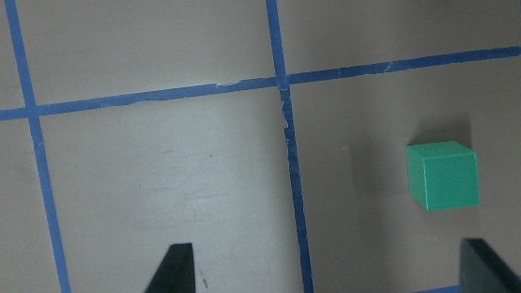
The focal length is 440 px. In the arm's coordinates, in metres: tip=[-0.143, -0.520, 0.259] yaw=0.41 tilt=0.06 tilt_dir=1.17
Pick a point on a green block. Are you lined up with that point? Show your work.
Green block: pixel (442, 168)
Spot straight below the gripper: (291, 134)
Error right in the image ~ 0.131 m
Error up in the image ~ -0.027 m
Image right, in the arm's axes = (cos(yaw), sin(yaw)) = (cos(0.41), sin(0.41)) = (0.917, 0.399)
Image up, in the arm's axes = (-sin(yaw), cos(yaw)) = (-0.399, 0.917)
Move = error right * image right + error up * image up = 0.131 * (0.917, 0.399) + (-0.027) * (-0.399, 0.917) = (0.131, 0.028) m
New position = tip + move = (-0.143, -0.520) + (0.131, 0.028) = (-0.012, -0.492) m
Length of the move = sqrt(0.131**2 + 0.028**2) = 0.134 m
Lined up (within 0.02 m)? 0.134 >= 0.02, so no
